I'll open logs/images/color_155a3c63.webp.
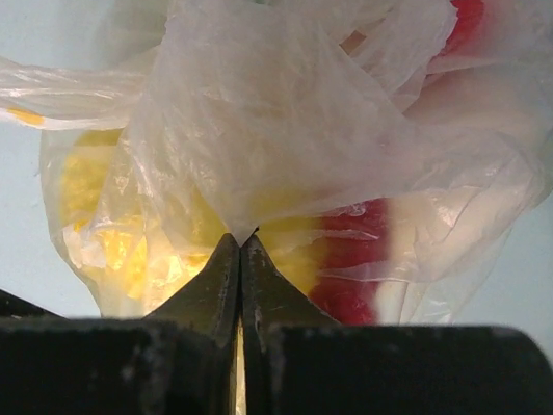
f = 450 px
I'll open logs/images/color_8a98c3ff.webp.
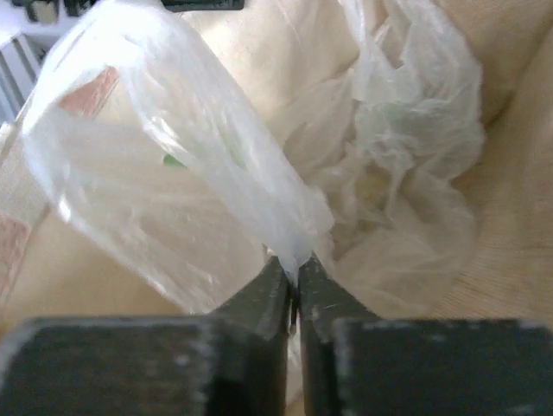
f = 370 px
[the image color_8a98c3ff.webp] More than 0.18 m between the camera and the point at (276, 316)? no
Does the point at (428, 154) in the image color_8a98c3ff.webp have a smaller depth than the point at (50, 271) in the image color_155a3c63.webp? no
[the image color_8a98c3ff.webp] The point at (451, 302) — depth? 0.233 m
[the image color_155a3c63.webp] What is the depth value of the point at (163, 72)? 0.136 m
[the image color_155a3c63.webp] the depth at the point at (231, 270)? 0.110 m
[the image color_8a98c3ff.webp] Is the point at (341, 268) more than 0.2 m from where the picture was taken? yes
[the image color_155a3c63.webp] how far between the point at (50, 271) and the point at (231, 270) 0.175 m
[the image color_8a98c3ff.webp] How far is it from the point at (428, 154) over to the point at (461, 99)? 0.045 m
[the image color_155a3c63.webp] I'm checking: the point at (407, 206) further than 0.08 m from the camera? yes
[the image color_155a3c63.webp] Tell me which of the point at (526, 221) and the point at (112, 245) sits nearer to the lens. the point at (112, 245)
